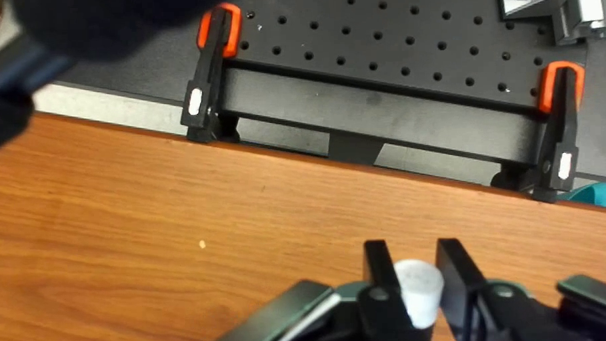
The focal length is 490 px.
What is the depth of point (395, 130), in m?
0.390
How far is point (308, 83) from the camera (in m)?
0.391
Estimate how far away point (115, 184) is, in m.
0.360
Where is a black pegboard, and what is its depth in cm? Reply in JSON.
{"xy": [406, 35], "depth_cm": 38.3}
